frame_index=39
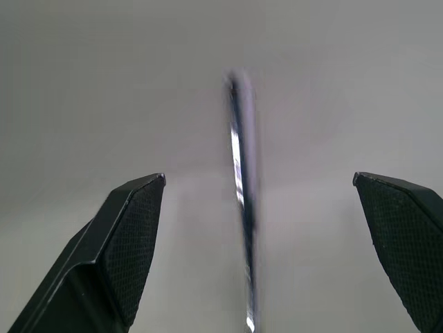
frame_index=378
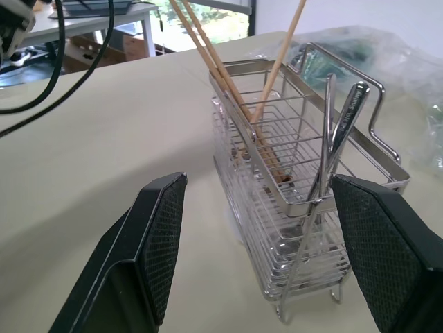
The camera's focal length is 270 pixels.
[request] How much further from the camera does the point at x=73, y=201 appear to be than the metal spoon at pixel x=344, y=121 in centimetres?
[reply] 16.8
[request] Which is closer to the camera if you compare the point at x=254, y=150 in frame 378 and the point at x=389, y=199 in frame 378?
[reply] point at x=389, y=199 in frame 378
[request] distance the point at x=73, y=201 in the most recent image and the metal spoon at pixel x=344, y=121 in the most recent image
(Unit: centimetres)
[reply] 31.4
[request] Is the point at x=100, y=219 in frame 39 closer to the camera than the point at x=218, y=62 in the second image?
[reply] Yes
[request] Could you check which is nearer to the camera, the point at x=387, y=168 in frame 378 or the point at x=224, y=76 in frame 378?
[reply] point at x=387, y=168 in frame 378
